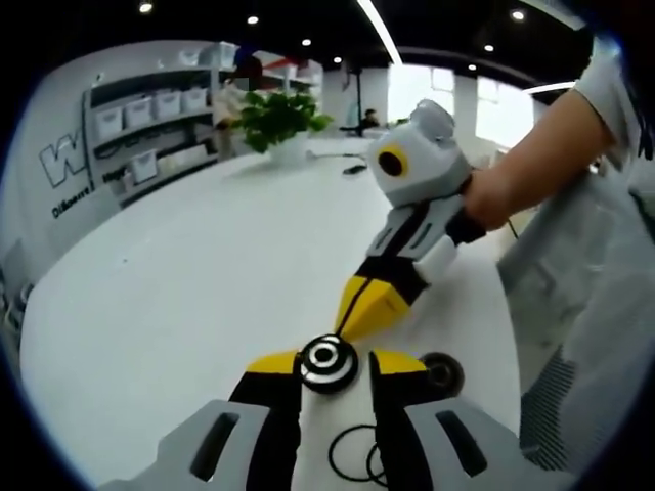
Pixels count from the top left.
lens-to-spot at pixel column 483, row 133 distance (centimeters) ... 321.6
additional distance the spot at pixel column 166, row 268 beyond the spot at pixel column 471, row 321 (centimeters) ... 8.6
nearest pick (the metal wheel near column 328, row 365, the spot at pixel column 488, row 116) ... metal wheel near column 328, row 365
range to the spot at pixel column 284, row 67 (centimeters) ... 251.7
the spot at pixel column 291, row 199 distance from lens (centimeters) ... 44.9
the spot at pixel column 244, row 206 observed depth (centimeters) ... 43.8
